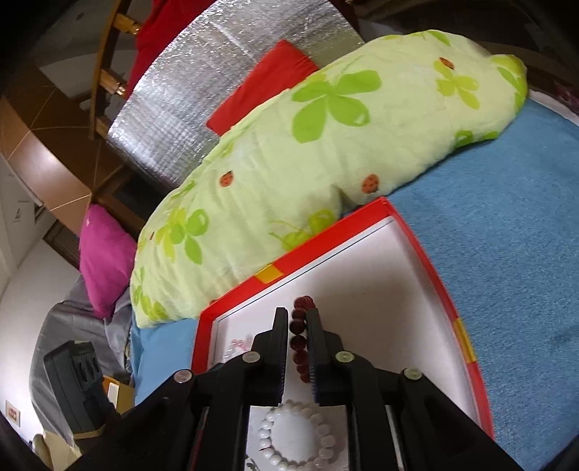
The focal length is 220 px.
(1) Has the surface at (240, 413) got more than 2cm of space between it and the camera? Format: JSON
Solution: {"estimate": true}
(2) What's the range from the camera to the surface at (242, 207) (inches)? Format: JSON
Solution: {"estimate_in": 9}
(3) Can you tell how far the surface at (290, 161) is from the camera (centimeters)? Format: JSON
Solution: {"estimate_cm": 19}
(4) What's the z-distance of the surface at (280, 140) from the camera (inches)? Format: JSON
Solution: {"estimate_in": 7}
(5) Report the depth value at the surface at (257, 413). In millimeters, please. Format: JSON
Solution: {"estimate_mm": 163}
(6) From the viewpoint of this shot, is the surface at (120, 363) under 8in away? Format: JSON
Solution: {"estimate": false}
